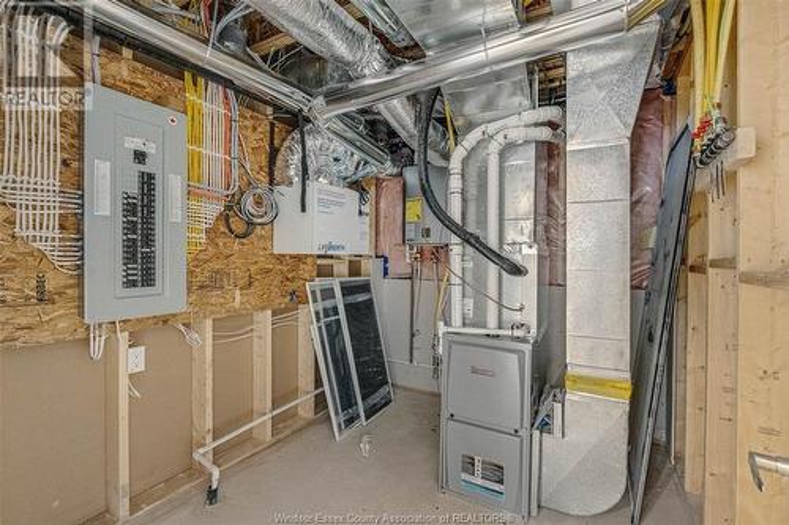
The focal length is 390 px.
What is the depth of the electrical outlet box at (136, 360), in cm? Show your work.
Opposite edges: (136, 345), (136, 373)
True size ~ 14.6 cm
Size in the image = 373 - 345 = 28 px
Depth = focal length * true size / size in the image = 390 * 14.6 / 28 = 203.4 cm
